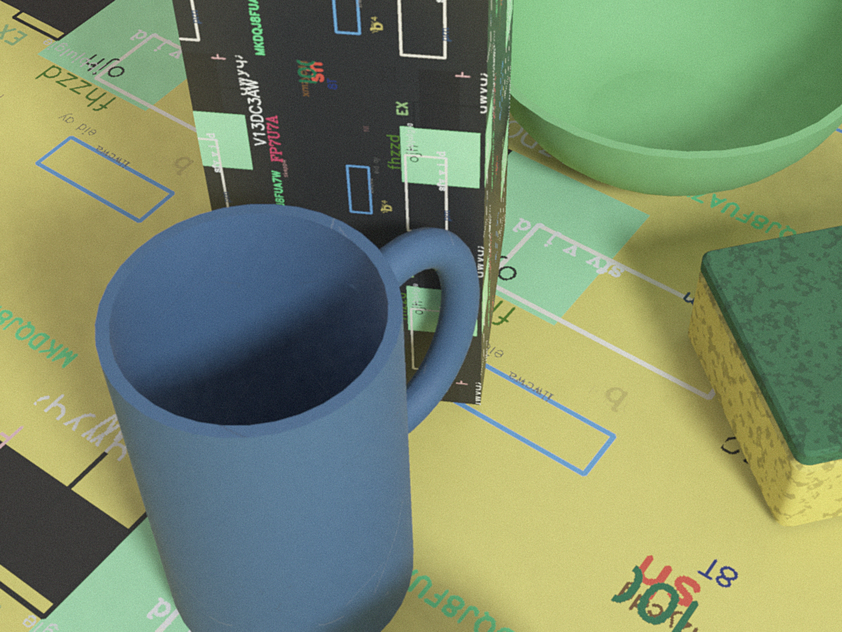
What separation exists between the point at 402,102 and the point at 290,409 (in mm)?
95

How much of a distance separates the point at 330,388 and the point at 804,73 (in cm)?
21.4

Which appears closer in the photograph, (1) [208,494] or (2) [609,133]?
(1) [208,494]

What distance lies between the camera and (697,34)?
19.73 inches

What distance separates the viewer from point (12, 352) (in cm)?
42.5

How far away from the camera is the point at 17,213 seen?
46.3cm

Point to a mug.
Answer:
(269,355)

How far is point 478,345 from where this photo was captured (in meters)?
0.387

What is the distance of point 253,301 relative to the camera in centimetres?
34.1

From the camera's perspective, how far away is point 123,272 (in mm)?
308

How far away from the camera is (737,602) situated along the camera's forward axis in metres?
0.365

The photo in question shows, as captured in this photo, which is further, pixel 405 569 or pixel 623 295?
pixel 623 295

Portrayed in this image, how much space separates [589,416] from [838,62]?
6.03 inches

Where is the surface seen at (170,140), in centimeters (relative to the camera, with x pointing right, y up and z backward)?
(-8.6, 6.0, -48.5)

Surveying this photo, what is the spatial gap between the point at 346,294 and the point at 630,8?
22.2 centimetres

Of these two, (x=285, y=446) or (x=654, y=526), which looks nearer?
(x=285, y=446)

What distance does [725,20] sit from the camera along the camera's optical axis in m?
0.497

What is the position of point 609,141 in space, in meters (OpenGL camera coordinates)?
(0.055, 0.051, -0.414)
